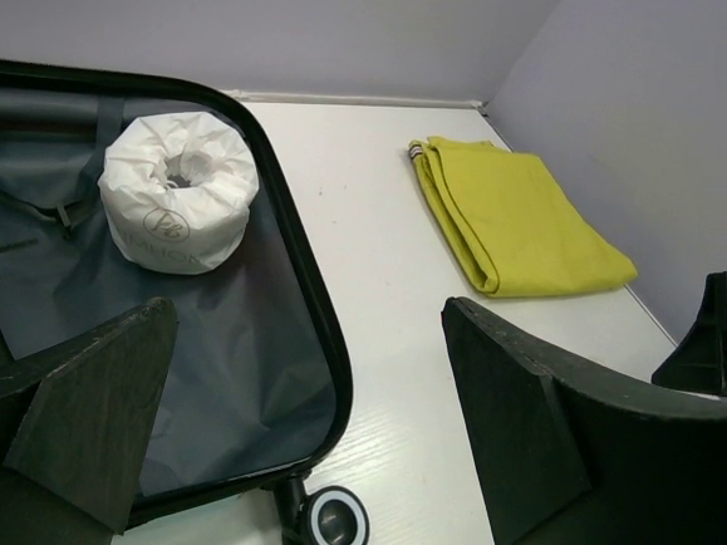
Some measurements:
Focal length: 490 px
Looking down from my wrist, is the wheel near (334, 514) off to my left?
no

